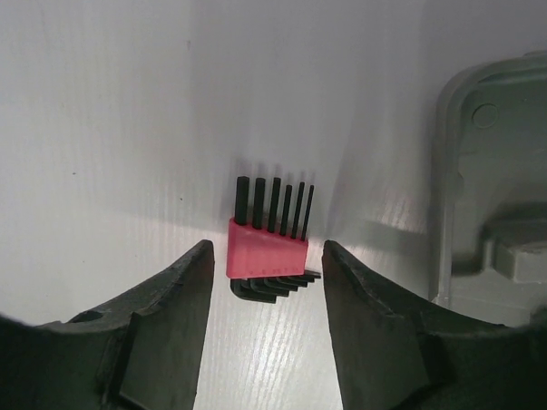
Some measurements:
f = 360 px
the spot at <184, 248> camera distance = 16.6 centimeters
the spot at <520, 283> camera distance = 14.3 centimeters
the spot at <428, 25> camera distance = 11.8 centimeters
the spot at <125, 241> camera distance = 16.9 centimeters
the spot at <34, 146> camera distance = 15.4 centimeters
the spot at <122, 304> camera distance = 8.2 centimeters
